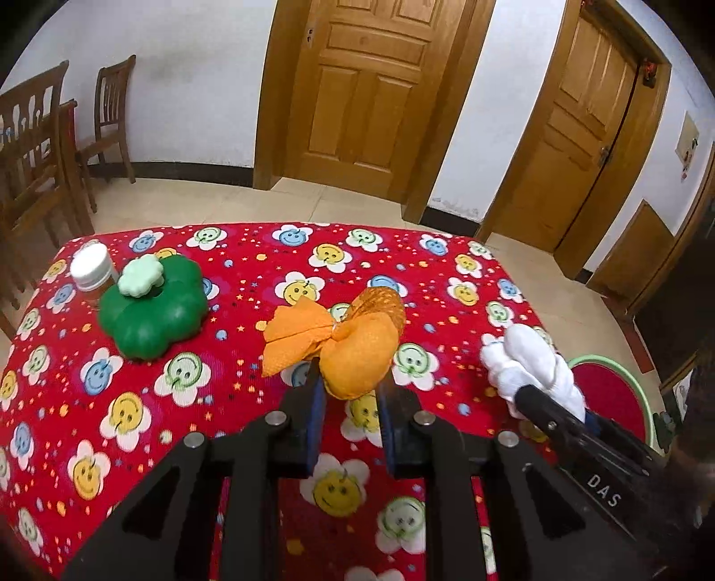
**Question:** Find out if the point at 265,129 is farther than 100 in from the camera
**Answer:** no

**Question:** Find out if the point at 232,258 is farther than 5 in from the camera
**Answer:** yes

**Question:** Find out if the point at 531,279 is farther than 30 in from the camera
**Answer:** yes

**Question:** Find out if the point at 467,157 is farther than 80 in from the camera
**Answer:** no

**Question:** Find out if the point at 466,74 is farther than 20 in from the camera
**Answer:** yes

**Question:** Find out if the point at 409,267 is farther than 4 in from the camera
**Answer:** yes

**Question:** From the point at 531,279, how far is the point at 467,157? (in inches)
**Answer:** 32.4

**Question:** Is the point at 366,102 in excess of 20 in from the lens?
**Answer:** yes

